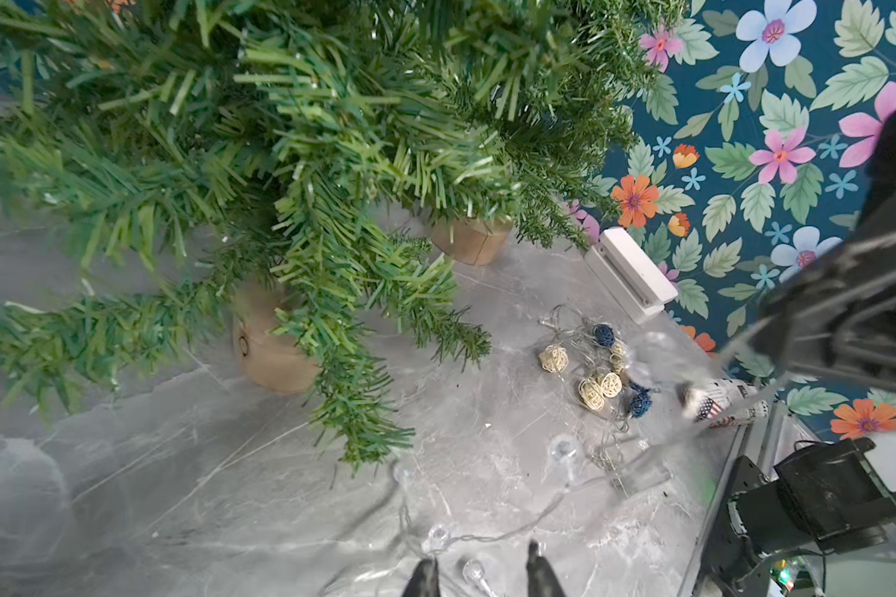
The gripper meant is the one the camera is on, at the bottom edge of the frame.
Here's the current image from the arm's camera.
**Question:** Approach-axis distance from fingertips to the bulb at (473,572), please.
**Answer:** To be level with the bulb at (473,572), the gripper must still advance 142 mm.

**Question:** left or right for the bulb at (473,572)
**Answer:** The bulb at (473,572) is positioned to the gripper's left.

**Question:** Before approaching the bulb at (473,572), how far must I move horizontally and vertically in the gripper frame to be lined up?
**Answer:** The sideways and vertical offset from the gripper's axis to the bulb at (473,572) is 12 mm left and 197 mm down.

